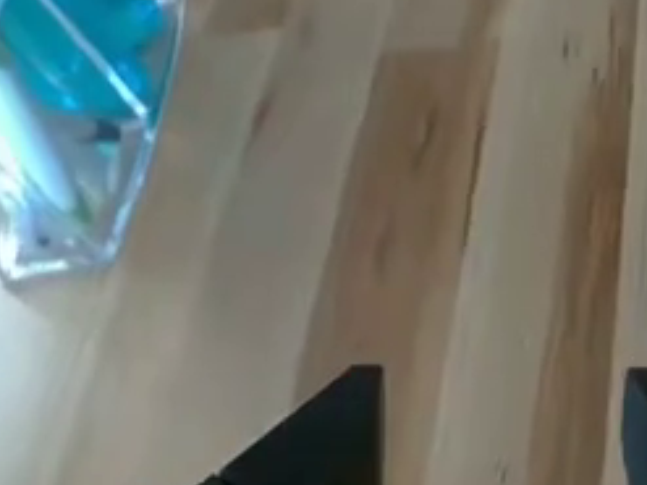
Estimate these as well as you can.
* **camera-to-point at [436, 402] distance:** 22 centimetres.
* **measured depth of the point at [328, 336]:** 25 centimetres.
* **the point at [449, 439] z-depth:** 21 centimetres.
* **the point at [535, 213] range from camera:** 24 centimetres.
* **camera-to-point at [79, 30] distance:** 30 centimetres.
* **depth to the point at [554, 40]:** 27 centimetres.
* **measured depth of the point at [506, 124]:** 26 centimetres.
